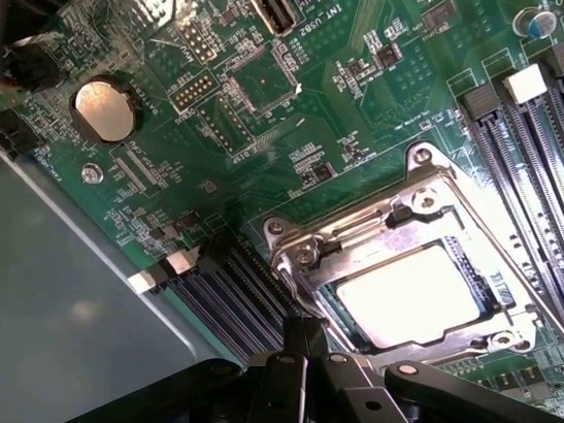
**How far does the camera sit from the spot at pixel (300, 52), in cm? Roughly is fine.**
12

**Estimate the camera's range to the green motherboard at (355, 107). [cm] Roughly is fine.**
12

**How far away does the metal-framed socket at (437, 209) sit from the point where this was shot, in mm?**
131

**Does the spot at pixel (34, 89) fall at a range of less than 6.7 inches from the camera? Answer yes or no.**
yes

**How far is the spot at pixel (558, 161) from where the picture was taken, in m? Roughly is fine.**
0.12

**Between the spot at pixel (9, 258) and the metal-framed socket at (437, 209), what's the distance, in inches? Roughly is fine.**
6

